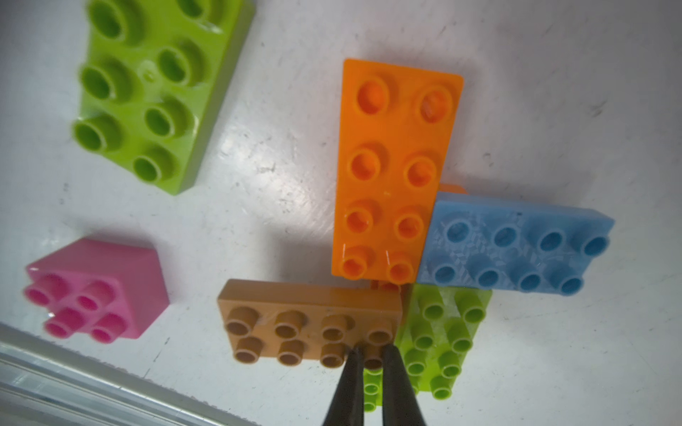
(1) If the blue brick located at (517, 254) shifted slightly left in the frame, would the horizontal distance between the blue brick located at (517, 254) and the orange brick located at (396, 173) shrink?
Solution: yes
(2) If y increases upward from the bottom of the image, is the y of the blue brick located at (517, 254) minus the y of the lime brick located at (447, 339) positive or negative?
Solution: positive
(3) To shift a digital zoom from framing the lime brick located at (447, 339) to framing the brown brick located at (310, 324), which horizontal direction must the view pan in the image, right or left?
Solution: left
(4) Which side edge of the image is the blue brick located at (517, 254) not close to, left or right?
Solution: left
